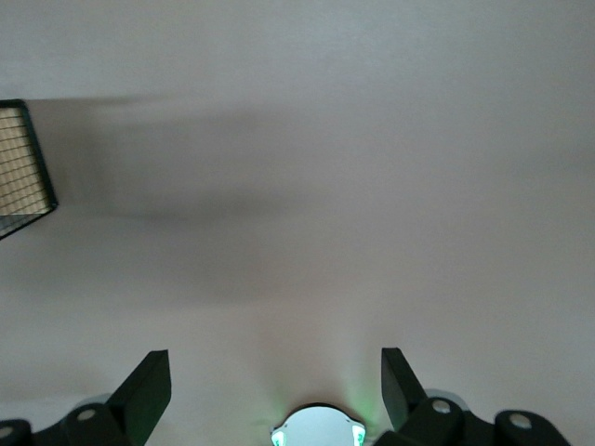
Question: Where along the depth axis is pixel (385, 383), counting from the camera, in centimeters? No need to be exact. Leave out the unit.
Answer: 14

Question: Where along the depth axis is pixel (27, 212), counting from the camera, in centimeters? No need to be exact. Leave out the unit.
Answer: 52

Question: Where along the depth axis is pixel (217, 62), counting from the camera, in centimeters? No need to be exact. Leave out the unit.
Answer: 47

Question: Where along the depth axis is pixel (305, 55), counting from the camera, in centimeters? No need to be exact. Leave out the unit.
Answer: 47

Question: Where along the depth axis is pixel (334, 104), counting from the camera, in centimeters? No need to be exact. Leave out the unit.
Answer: 50

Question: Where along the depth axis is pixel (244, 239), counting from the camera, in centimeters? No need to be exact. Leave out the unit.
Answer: 57

